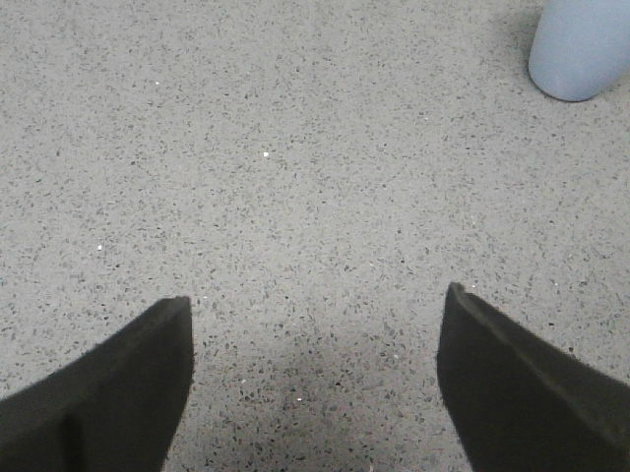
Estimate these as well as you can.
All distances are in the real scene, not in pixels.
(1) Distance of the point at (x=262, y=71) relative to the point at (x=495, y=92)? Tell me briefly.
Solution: Roughly 6.6 in in a straight line.
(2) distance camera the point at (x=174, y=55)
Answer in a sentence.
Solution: Its depth is about 14.0 in.
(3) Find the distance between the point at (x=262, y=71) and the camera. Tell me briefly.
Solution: About 13.8 in from the camera.
